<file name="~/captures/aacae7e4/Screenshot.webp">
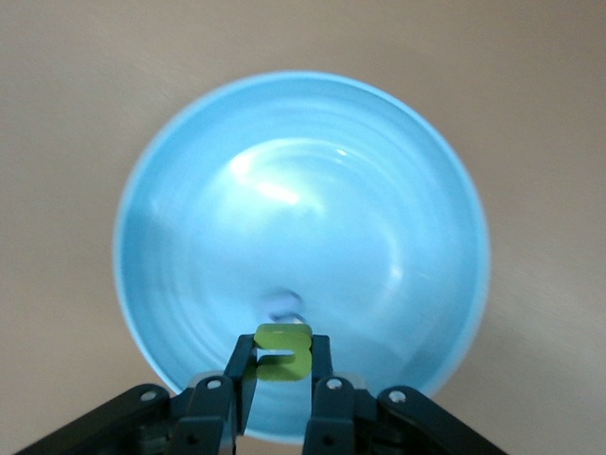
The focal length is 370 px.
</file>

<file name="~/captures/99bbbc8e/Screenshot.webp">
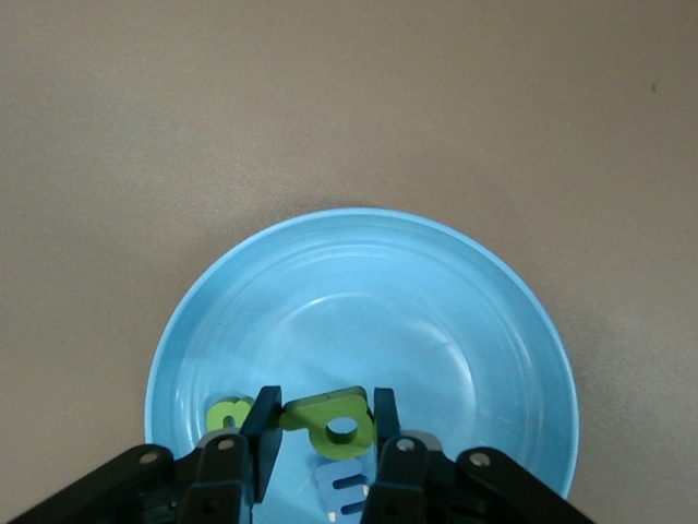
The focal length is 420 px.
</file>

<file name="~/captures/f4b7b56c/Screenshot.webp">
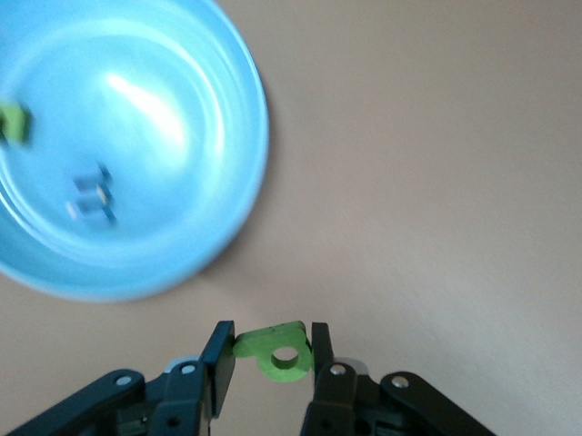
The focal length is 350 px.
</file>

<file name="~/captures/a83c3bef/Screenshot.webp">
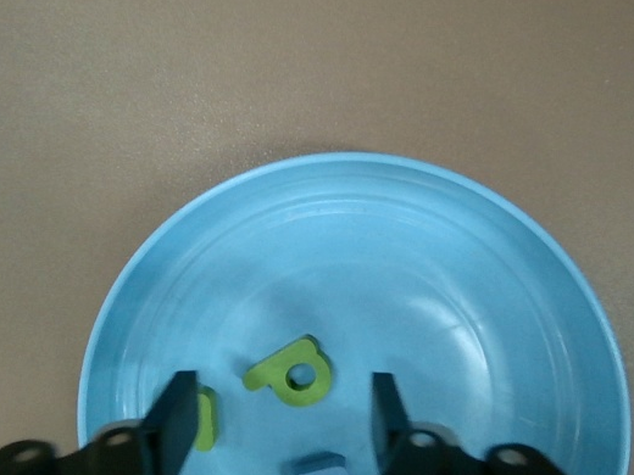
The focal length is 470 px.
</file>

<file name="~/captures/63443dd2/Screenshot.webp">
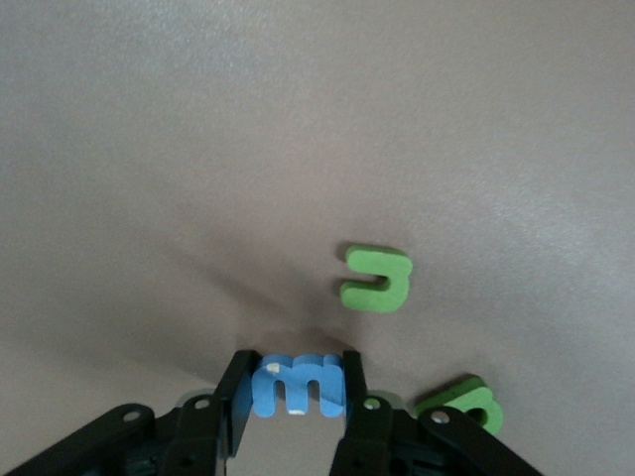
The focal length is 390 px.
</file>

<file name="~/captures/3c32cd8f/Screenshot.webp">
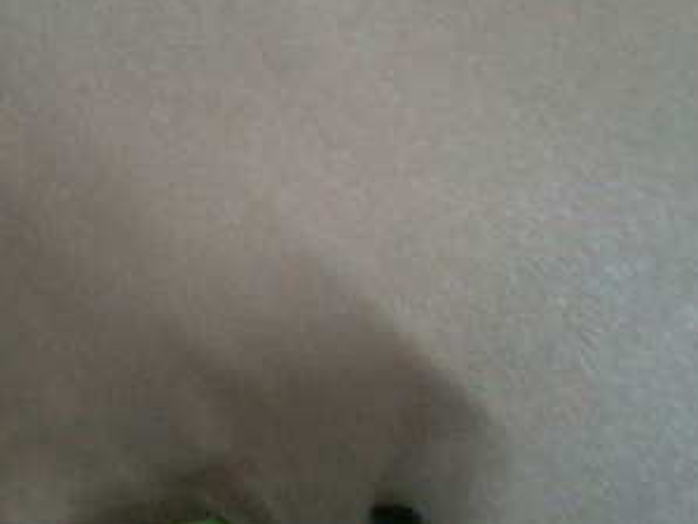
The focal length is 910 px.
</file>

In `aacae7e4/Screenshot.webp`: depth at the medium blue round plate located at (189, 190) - 21.3 cm
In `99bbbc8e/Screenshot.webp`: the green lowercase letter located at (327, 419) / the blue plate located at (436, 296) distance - 8.5 cm
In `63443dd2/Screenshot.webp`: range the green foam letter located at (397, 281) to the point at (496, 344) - 5.3 cm
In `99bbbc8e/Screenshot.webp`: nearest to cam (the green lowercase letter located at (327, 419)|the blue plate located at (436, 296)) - the green lowercase letter
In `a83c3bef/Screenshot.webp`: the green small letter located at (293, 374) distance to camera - 19.2 cm
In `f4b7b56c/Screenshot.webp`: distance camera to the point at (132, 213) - 22.6 cm
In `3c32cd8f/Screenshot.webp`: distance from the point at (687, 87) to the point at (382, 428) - 6.9 cm
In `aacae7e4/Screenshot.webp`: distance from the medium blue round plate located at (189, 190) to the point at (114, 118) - 6.7 cm
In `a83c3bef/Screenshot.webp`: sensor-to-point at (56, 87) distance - 19.4 cm
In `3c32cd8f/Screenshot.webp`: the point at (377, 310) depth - 14.4 cm
